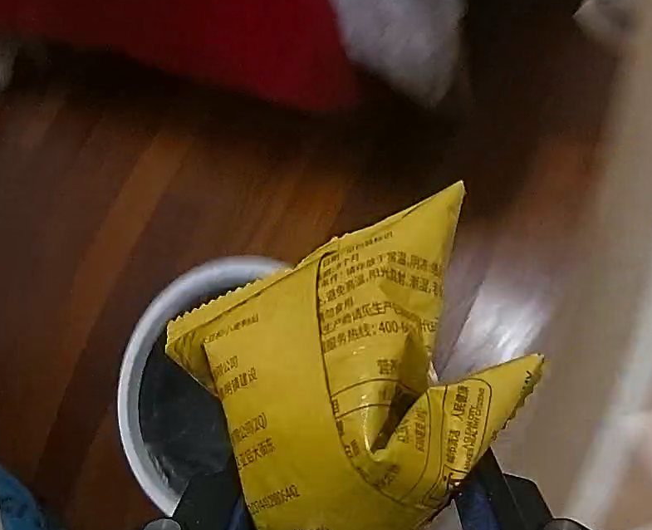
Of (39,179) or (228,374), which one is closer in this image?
(228,374)

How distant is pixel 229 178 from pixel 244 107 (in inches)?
6.28

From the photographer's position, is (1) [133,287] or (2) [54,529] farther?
(1) [133,287]

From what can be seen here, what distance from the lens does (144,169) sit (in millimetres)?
992

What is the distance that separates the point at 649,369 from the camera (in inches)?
7.03

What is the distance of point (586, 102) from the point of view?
704 millimetres

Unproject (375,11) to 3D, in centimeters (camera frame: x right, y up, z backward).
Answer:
(4.8, 27.0, -49.5)

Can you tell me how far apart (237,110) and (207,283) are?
577 millimetres

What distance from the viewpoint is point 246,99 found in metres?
0.959

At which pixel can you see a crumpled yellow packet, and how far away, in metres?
(356,401), 0.080 metres

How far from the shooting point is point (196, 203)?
899mm

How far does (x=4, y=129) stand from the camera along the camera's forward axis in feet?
4.420

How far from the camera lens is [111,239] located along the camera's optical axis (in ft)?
3.126

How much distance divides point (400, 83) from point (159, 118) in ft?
2.111

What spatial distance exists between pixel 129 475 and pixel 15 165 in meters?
0.962

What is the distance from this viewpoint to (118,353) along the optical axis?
843 millimetres

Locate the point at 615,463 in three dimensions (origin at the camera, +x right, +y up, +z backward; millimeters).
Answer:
(115, -78, -170)

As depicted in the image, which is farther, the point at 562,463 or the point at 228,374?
the point at 562,463
